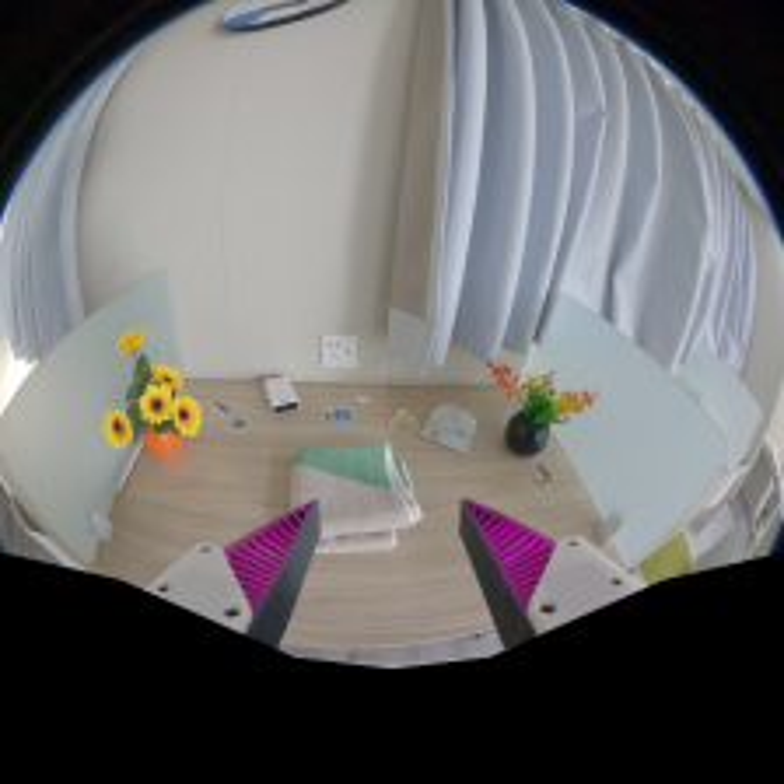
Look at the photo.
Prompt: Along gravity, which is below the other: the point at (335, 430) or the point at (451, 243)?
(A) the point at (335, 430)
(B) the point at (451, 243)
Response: A

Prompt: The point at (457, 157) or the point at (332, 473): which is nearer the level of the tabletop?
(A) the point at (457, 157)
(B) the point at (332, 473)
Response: B

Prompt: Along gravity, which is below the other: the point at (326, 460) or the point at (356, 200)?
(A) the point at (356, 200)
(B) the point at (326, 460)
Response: B

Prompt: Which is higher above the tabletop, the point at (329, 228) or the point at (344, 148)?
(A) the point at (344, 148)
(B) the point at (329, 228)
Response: A

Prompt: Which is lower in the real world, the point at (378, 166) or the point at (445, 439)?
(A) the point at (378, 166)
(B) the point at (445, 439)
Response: B

